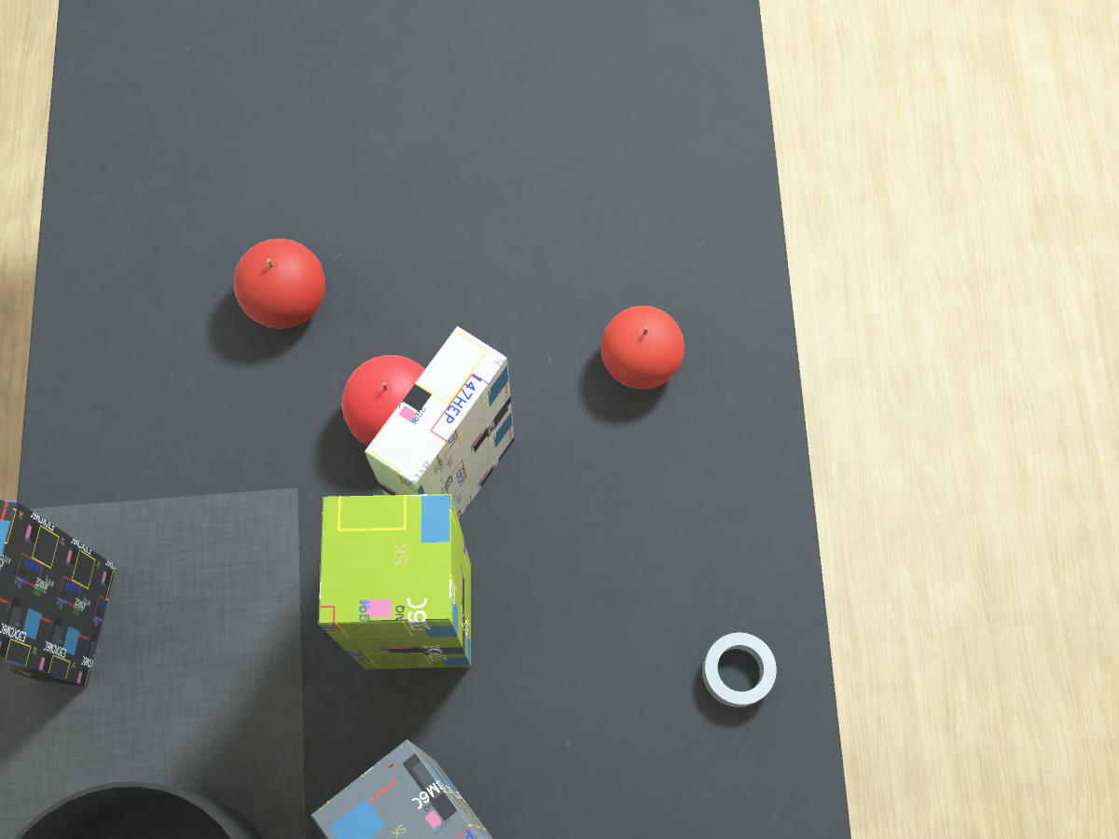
Question: For this image, is the camera closer to the spot at pixel x=286, y=726 or not, when compared with the box @ x=395, y=581? Answer in JSON.
Answer: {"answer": false}

Question: please estimate depth for the spot at pixel x=108, y=9
(Unit: inches) Answer in JSON.
Answer: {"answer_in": 42.6}

Question: What's the distance to the spot at pixel x=1054, y=790 from the camera position (inches)? Answer in JSON.
Answer: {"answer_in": 58.0}

Question: Is the spot at pixel x=573, y=320 nearer to the camera than the spot at pixel x=1035, y=335, or the other way round? Answer in JSON.
Answer: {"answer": "spot at pixel x=573, y=320"}

Question: Of the two, the spot at pixel x=517, y=739 and the spot at pixel x=667, y=50, which one is farther back? Answer in JSON.
Answer: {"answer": "spot at pixel x=667, y=50"}

Question: how far is it the box @ x=395, y=581 to the spot at pixel x=517, y=739
(Unit: inches) Answer in JSON.
Answer: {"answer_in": 8.6}

Question: If you stretched a string from the spot at pixel x=1054, y=790 straight to the spot at pixel x=286, y=726, how long would it be (inches)? Answer in JSON.
Answer: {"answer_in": 37.9}

